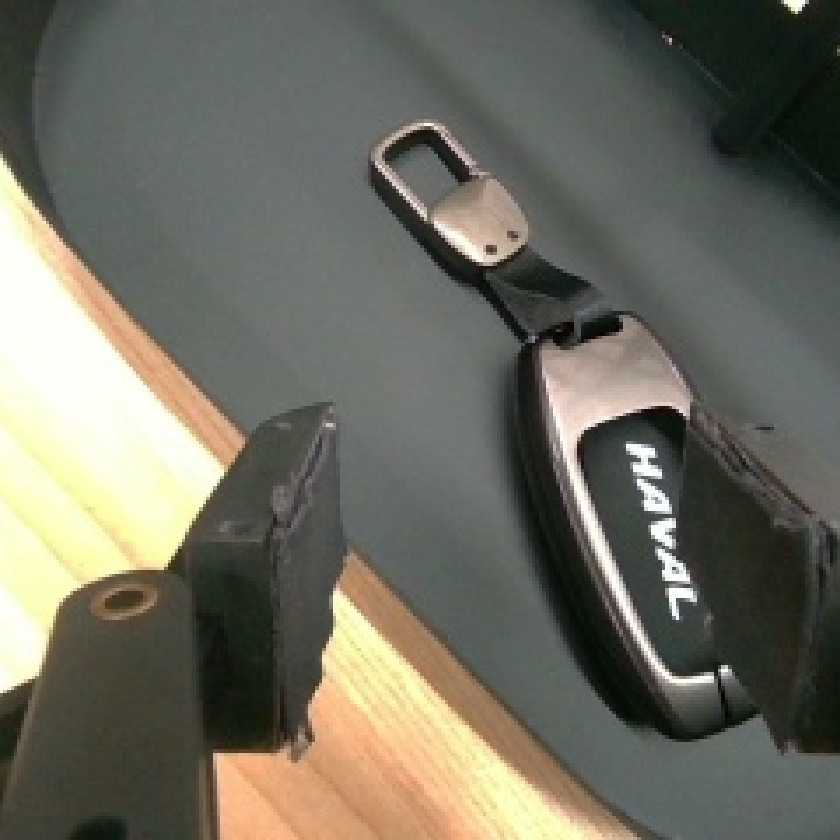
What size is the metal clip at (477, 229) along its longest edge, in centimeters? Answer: It comes to about 4.3 centimeters.
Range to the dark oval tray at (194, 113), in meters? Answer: It's about 0.184 meters away.
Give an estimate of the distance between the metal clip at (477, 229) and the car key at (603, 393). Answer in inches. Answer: That's roughly 2.0 inches.
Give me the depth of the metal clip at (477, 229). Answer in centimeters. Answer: 18.2 centimeters from the camera.
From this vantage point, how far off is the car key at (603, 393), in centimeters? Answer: 16.6 centimeters, roughly.
